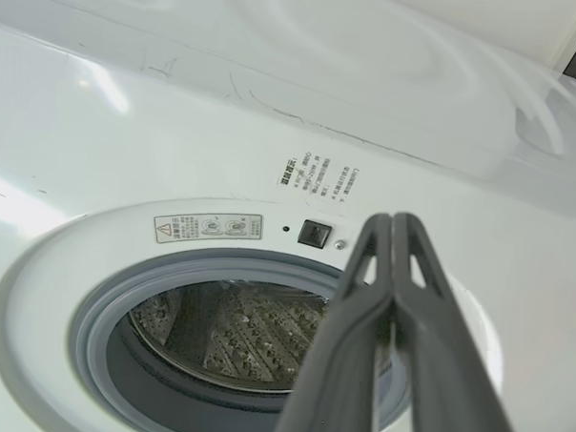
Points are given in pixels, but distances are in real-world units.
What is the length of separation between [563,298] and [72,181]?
0.381 meters

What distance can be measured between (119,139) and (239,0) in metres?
0.207

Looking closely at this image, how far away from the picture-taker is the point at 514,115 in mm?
449

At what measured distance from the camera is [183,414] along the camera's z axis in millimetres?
596

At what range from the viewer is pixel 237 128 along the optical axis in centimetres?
30.2

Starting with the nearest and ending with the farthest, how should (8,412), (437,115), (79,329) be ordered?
1. (437,115)
2. (79,329)
3. (8,412)

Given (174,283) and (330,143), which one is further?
(174,283)

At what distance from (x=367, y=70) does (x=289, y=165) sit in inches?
6.02

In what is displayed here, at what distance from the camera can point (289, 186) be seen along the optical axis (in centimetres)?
32.4

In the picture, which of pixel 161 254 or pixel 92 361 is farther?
pixel 92 361

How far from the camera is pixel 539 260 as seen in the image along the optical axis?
1.116ft

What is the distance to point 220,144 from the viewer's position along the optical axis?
0.311 m

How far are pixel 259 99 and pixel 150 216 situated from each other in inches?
5.30

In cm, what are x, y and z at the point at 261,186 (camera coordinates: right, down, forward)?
(-1.7, -2.0, 32.6)

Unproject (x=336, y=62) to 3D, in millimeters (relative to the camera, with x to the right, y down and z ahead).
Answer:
(40, -132, 399)

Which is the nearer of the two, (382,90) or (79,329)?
(382,90)

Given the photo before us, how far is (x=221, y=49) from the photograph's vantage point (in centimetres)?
34.2

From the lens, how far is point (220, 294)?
894 mm

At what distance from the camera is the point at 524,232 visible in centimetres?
32.5

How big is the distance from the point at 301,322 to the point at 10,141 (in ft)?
2.100

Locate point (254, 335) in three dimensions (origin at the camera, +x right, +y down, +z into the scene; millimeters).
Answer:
(-56, 204, 846)

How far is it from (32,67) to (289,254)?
0.208 metres

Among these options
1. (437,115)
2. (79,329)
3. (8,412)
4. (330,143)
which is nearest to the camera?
(330,143)
